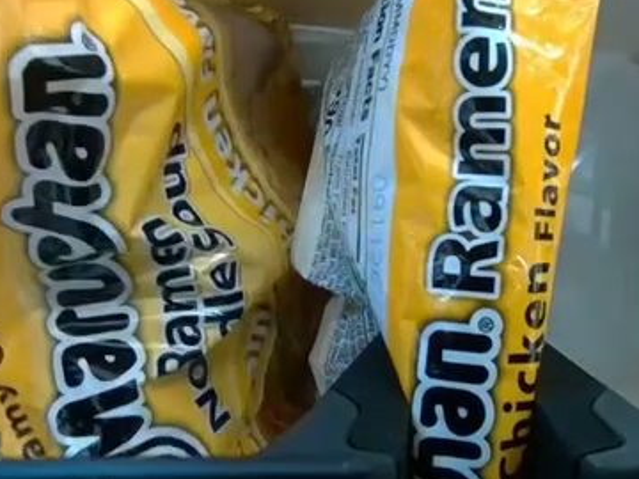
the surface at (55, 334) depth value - 96 mm
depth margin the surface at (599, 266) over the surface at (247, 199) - 83 mm
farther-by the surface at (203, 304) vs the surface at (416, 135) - 31 mm
